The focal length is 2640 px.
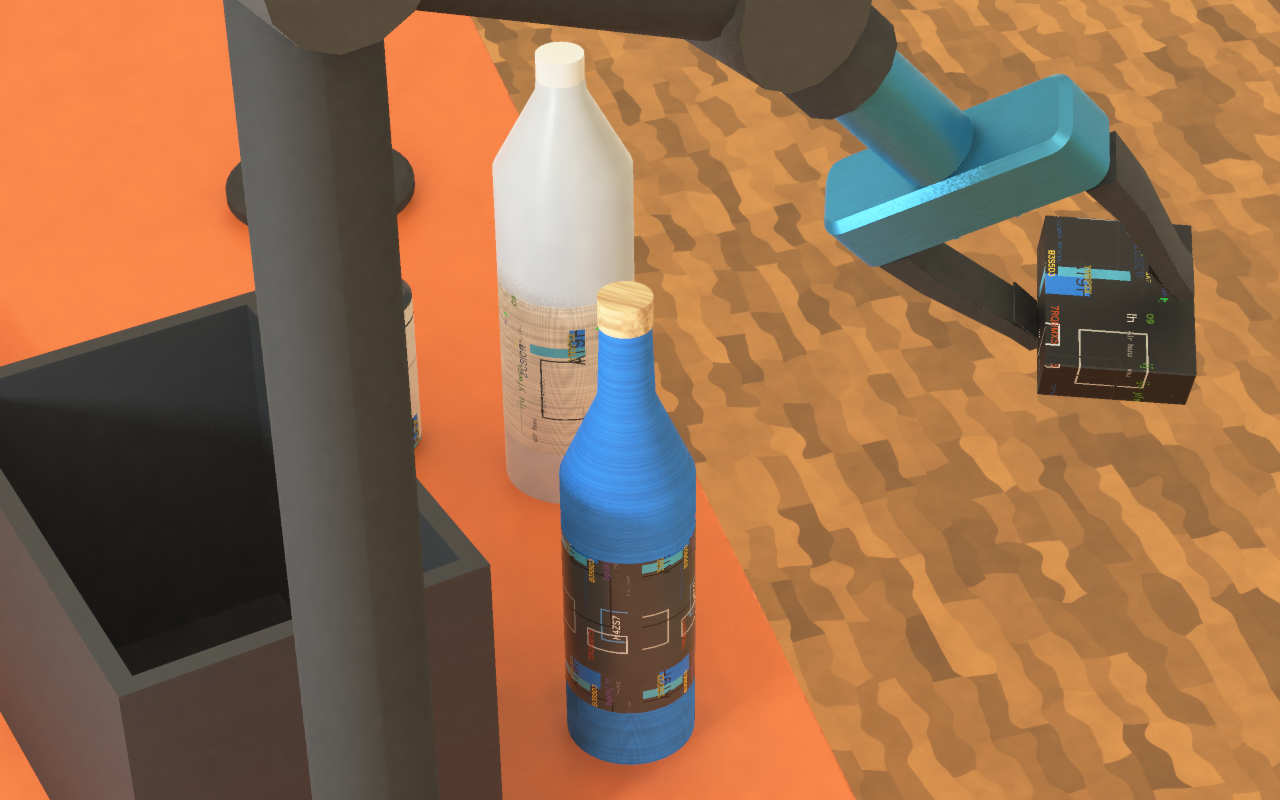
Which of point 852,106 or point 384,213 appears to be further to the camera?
point 852,106

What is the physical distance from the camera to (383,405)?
3.323 ft

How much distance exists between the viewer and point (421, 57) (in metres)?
2.264

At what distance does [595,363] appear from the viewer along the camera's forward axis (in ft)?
5.535

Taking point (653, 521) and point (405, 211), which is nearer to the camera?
point (653, 521)

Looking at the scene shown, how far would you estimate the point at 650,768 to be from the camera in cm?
154.0

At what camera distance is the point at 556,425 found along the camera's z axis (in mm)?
1711

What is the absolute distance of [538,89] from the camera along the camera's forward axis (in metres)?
1.609

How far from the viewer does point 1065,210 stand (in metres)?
3.875

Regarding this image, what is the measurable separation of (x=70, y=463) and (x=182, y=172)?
0.610 m

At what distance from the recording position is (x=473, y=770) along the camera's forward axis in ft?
4.644

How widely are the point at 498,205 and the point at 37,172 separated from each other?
61.1 cm

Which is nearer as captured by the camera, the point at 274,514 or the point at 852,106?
the point at 852,106

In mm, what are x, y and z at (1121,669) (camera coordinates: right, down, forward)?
(554, 310, 3041)

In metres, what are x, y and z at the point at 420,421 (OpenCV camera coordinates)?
(-0.149, 0.015, 1.797)

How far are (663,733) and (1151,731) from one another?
5.038 feet

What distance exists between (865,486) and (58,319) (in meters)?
1.575
